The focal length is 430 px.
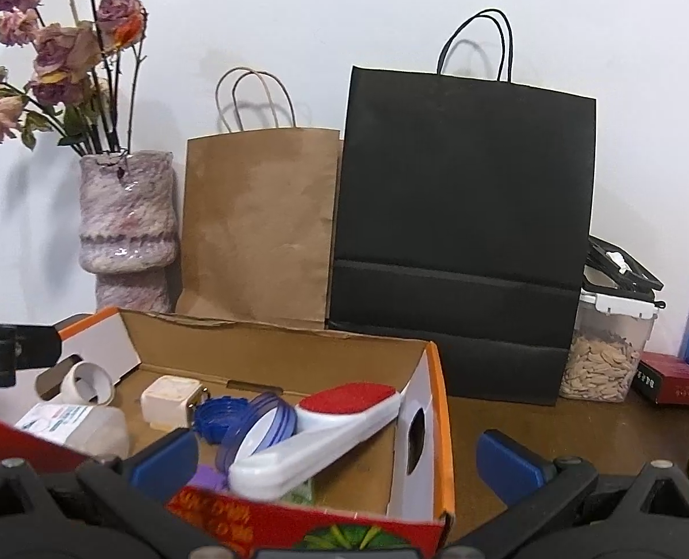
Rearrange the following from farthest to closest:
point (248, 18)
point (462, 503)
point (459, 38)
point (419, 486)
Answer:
1. point (248, 18)
2. point (459, 38)
3. point (462, 503)
4. point (419, 486)

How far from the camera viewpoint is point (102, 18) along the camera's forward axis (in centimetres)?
31.7

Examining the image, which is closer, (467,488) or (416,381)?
(467,488)

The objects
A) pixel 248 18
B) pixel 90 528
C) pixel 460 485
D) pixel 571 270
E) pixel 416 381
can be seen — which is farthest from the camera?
pixel 248 18

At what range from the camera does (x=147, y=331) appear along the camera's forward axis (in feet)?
1.345

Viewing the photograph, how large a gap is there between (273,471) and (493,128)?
1.167ft

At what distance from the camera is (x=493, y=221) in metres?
0.390

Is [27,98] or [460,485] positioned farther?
[27,98]

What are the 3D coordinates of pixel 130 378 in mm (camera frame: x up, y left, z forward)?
(-98, 222, 394)

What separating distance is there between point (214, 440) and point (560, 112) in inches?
16.83

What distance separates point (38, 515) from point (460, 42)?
22.14 inches

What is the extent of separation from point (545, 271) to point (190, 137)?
0.471 m

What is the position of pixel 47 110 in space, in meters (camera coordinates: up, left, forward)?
(0.245, 0.398, 0.446)

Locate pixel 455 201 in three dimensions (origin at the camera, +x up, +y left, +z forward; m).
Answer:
(0.075, -0.105, 0.394)

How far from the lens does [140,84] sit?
0.532 meters

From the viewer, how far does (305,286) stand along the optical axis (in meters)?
0.465

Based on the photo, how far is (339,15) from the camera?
1.550 ft

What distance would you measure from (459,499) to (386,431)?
0.307 ft

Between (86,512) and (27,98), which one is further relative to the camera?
(27,98)

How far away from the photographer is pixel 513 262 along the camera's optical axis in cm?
39.1

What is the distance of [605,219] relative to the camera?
1.541 ft

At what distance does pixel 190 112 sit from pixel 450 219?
378mm

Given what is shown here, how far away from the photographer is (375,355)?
1.242 ft
